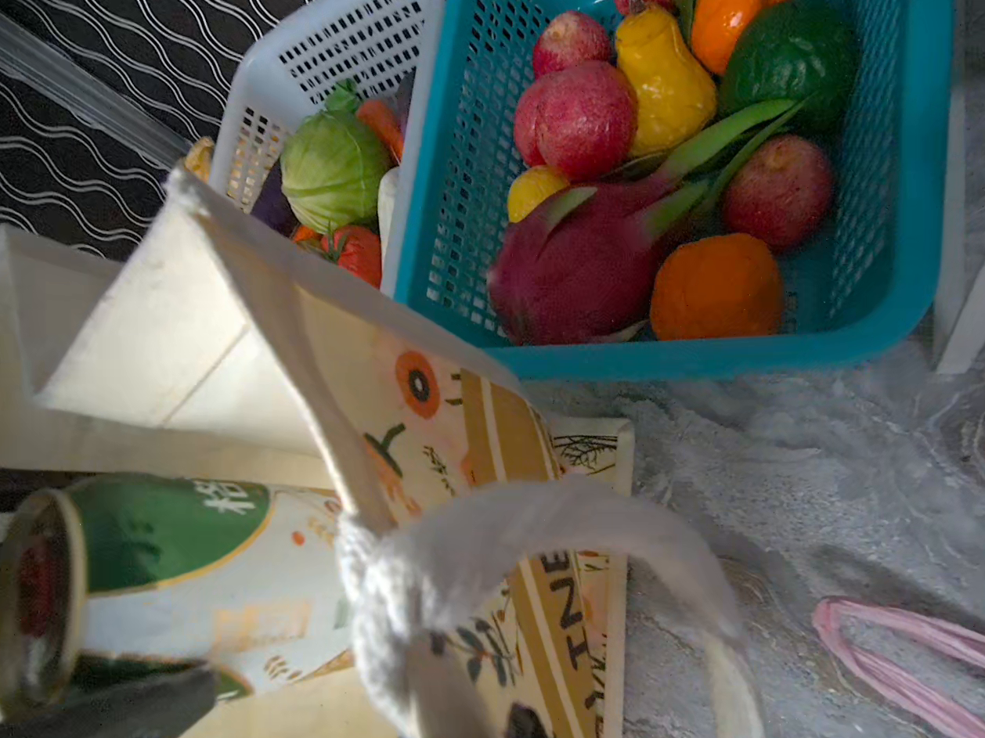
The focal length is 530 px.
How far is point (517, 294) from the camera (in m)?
0.316
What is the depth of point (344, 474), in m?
0.086
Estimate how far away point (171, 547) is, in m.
0.133
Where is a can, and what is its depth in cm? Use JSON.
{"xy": [149, 573], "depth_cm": 12.7}
